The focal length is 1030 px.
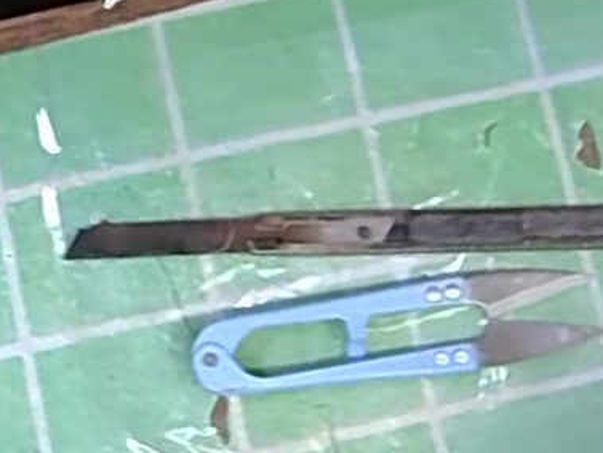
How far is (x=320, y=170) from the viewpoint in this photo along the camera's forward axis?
269 mm

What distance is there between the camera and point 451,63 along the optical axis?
0.276 meters

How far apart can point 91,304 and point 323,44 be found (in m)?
0.091

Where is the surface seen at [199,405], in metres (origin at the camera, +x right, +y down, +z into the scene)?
(-0.026, 0.045, 0.257)

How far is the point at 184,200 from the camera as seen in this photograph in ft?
0.869

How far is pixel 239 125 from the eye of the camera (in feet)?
0.882

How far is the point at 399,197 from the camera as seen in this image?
10.62 inches

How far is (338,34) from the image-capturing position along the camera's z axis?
0.274 meters

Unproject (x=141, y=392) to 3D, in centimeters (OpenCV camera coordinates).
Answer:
(-4.0, 4.2, 25.7)

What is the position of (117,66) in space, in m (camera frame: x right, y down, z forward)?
(-0.048, -0.042, 0.268)

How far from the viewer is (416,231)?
0.263 m

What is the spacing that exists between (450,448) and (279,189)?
0.079 metres

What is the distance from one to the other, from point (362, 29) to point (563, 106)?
0.188 feet

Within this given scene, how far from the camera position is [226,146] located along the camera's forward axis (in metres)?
0.268

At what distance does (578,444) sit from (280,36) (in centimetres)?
13.1

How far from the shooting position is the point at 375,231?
26.4cm

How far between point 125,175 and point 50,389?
57 mm

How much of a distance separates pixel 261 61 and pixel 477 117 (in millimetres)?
59
